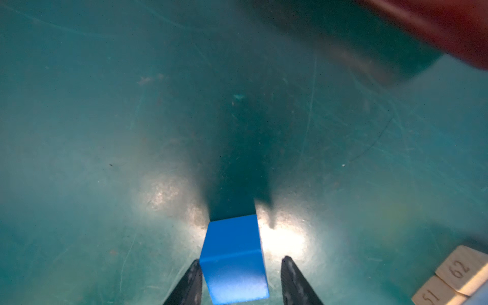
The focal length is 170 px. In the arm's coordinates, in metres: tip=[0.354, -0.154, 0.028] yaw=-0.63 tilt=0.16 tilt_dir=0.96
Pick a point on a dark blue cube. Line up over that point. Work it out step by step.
Dark blue cube: pixel (234, 258)
Going straight down, the gripper lands at: (239, 265)
Offset right in the image ≈ -0.003 m
Offset up in the image ≈ 0.014 m
Image right, in the arm's axes = (cos(yaw), sin(yaw)) = (cos(-0.63), sin(-0.63)) = (0.808, -0.589)
Image up, in the arm's axes = (-sin(yaw), cos(yaw)) = (0.589, 0.808)
Move = offset right * image right + offset up * image up = -0.003 * (0.808, -0.589) + 0.014 * (0.589, 0.808) = (0.006, 0.013) m
Goal = tip + move = (0.354, -0.154) + (0.006, 0.013) = (0.360, -0.141) m
Distance to move = sqrt(0.006^2 + 0.013^2) = 0.014 m
Lined up already (within 0.02 m)? 0.014 < 0.02, so yes
